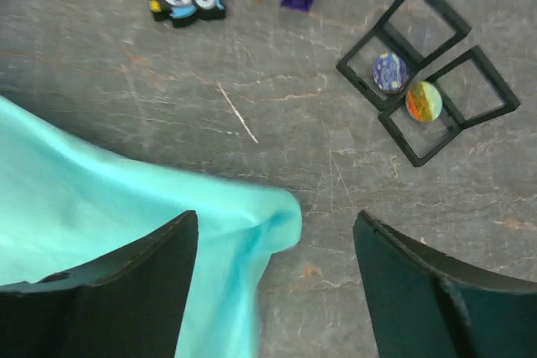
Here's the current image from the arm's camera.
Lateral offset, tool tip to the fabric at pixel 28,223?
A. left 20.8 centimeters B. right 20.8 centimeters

A

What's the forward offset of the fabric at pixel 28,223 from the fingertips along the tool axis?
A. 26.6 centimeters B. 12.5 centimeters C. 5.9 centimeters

C

